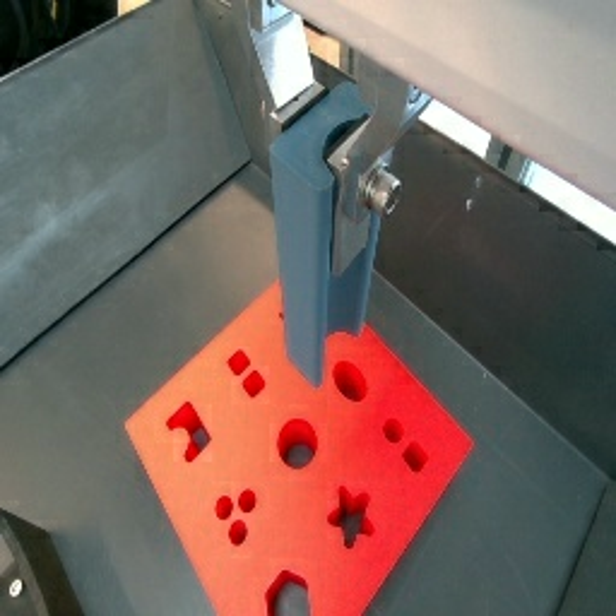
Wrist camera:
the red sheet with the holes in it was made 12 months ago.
what is distance of the spot at <314, 265> to the camera
Give it in centimetres. A rough figure will do. Answer in JSON. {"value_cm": 14}
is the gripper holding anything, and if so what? no object clearly held
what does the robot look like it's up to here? maybe a shape-fitting task
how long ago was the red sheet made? it was made 12 months ago.
Between the board at <261, 410> and the surface at <241, 256>, how much farther out is the latter (centimetres)? A rough figure will do. Answer in JSON. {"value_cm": 15}
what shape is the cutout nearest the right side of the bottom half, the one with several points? it's shaped like a star.
what's the real distance the spot at <314, 265> to the board at <261, 410>
Give it in centimetres. A rough figure will do. Answer in JSON. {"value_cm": 24}
